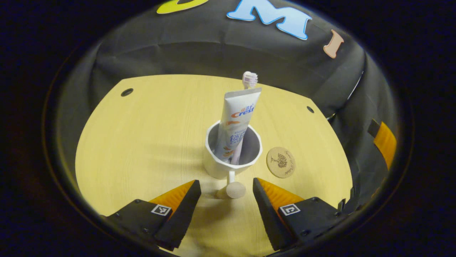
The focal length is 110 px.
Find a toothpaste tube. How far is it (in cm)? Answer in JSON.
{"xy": [241, 99], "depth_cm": 11.2}
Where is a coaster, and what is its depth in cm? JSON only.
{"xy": [280, 161], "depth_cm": 28.3}
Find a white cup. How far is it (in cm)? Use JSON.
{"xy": [217, 168], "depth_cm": 16.1}
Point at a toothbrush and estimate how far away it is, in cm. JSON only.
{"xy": [249, 77], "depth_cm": 12.2}
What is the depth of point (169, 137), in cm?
25.8
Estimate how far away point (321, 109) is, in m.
0.69
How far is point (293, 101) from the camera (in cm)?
53.4
